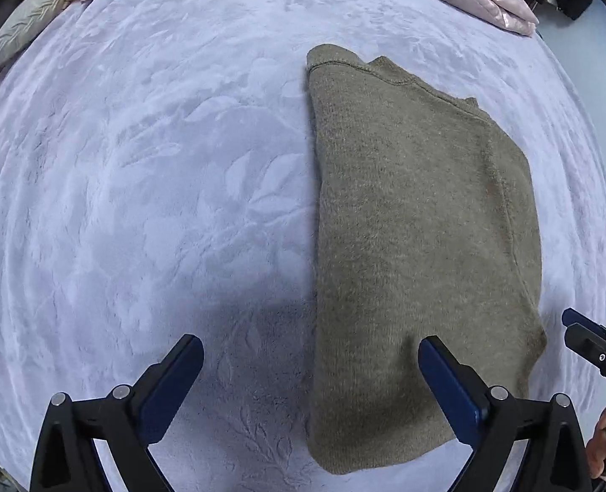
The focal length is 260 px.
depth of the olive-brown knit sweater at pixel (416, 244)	143 mm.
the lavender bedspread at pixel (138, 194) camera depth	173 mm.
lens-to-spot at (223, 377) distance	154 mm.
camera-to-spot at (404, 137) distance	162 mm.
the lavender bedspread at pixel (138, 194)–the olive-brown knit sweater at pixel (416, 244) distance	203 mm.
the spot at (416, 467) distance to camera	139 mm.
